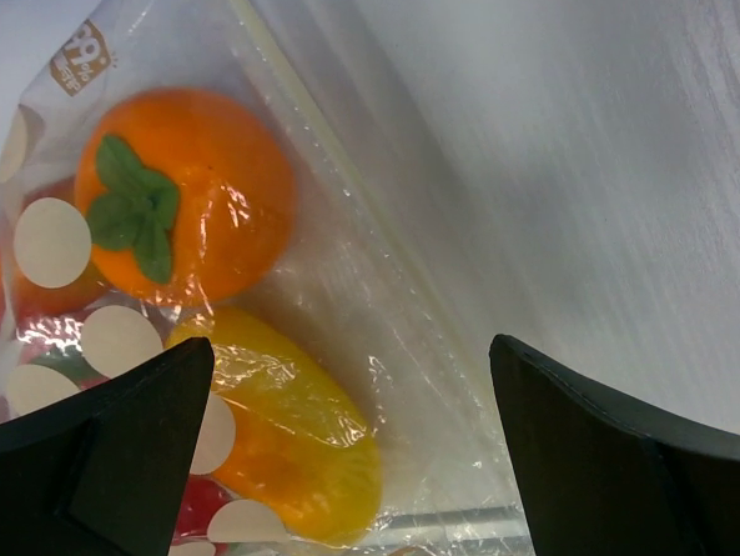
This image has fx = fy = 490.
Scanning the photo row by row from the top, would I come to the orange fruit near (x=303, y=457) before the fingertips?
No
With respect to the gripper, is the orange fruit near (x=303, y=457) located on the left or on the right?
Left
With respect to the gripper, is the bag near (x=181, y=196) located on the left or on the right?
Left
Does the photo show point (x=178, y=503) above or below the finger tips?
Below
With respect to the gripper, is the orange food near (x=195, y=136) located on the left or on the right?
Left
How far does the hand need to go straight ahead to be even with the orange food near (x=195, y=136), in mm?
Roughly 54mm
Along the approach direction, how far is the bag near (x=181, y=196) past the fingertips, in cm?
Roughly 4cm
